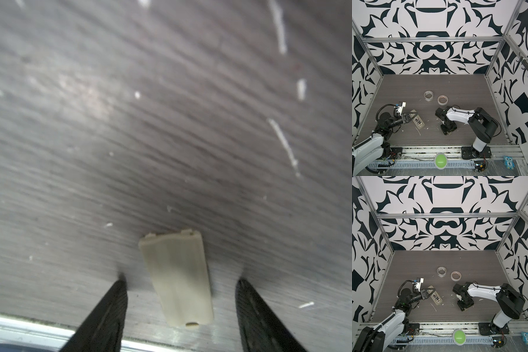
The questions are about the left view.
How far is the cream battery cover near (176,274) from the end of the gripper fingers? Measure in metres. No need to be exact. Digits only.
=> 0.02
